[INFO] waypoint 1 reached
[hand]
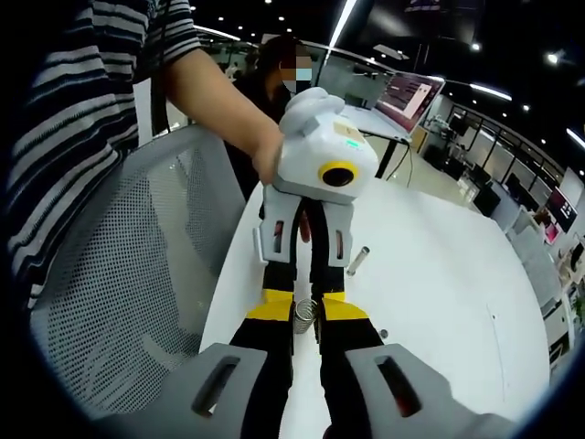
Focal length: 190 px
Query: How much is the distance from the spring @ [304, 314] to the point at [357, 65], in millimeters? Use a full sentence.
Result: Measured in 3D, the distance from the spring @ [304, 314] to the point at [357, 65] is 6146 mm.
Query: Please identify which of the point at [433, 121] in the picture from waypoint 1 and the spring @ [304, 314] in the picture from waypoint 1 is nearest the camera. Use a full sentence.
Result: Looking at the point at [433, 121] in the picture from waypoint 1 and the spring @ [304, 314] in the picture from waypoint 1, what sits nearer the lens is the spring @ [304, 314] in the picture from waypoint 1.
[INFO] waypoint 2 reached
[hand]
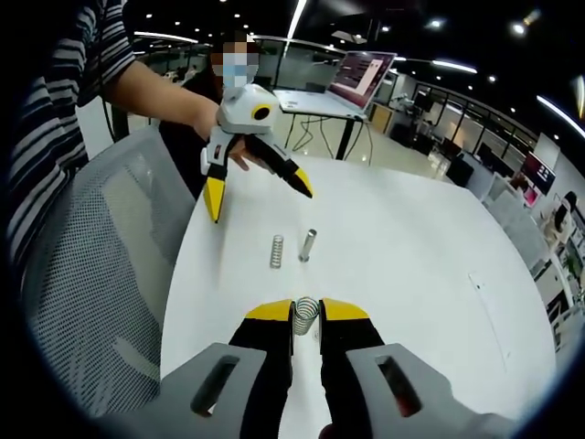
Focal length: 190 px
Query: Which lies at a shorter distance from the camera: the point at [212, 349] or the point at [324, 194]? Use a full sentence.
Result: Of the point at [212, 349] and the point at [324, 194], the one in front from the camera's view is the point at [212, 349].
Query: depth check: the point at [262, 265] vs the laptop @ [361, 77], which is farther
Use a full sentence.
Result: Between the point at [262, 265] and the laptop @ [361, 77], the object deeper in the scene is the laptop @ [361, 77].
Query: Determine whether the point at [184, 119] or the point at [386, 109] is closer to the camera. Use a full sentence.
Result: In this photo, of the point at [184, 119] and the point at [386, 109], the one closer to the camera is the point at [184, 119].
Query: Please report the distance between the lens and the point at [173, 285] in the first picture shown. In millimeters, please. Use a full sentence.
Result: The camera depth at the point at [173, 285] in the first picture shown is 195 mm.
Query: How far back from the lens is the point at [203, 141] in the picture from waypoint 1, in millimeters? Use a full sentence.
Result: The camera depth at the point at [203, 141] in the picture from waypoint 1 is 252 mm.
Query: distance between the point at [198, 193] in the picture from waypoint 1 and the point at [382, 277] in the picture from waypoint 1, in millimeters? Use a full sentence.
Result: Going straight from the point at [198, 193] in the picture from waypoint 1 to the point at [382, 277] in the picture from waypoint 1 covers 320 mm.
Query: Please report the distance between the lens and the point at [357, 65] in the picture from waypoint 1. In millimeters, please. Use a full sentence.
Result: The image puts the point at [357, 65] in the picture from waypoint 1 at a depth of 4108 mm.
